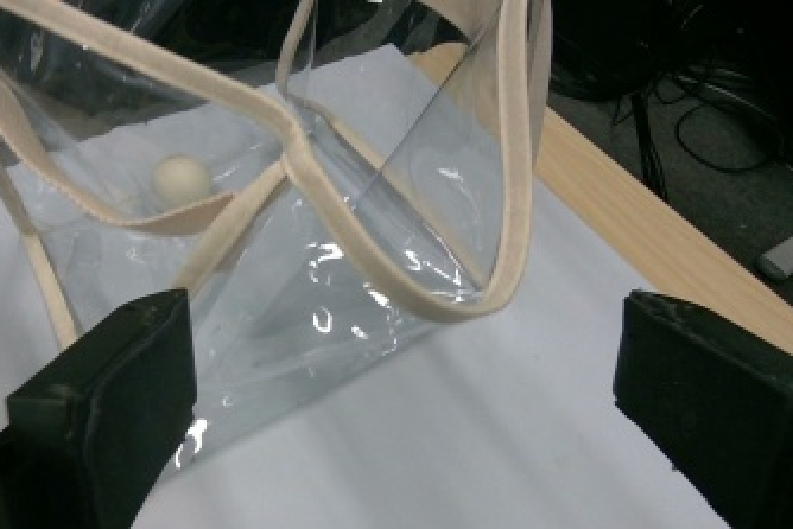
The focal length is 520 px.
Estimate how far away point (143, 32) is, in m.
0.283
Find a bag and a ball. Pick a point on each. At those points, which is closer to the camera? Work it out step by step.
Bag: at (335, 202), depth ≈ 15.0 cm
Ball: at (181, 179), depth ≈ 38.8 cm
Comparison: 15.0 < 38.8
Closer: bag
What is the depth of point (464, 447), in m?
0.288
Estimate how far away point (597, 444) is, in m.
0.292
